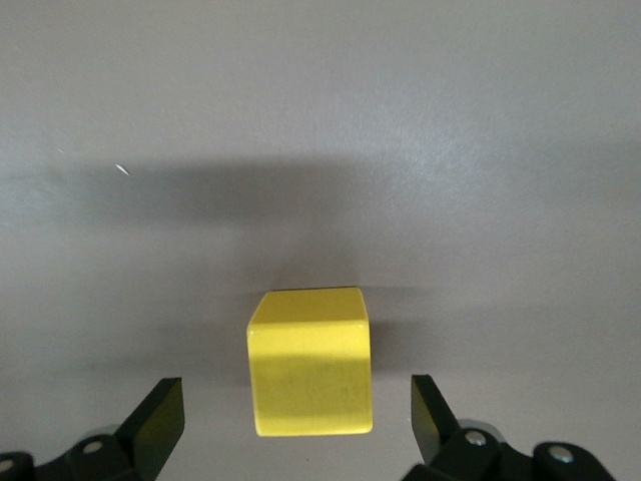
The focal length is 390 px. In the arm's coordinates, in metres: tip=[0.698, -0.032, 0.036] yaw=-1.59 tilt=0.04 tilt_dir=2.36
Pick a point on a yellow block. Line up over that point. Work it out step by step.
Yellow block: pixel (309, 363)
Going straight down, the gripper lands at: (297, 383)
Error right in the picture ≈ 0.006 m
Error up in the picture ≈ 0.011 m
Picture right, in the arm's axes = (cos(yaw), sin(yaw)) = (cos(-1.59), sin(-1.59)) = (-0.019, -1.000)
Picture up, in the arm's axes = (-sin(yaw), cos(yaw)) = (1.000, -0.019)
Move = error right × picture right + error up × picture up = 0.006 × (-0.019, -1.000) + 0.011 × (1.000, -0.019) = (0.011, -0.006) m
New position = tip + move = (0.698, -0.032) + (0.011, -0.006) = (0.709, -0.038) m
Distance to move = √(0.011² + (-0.006)²) = 0.013 m
Lined up to begin with (within 0.02 m)? 0.013 < 0.02, so yes
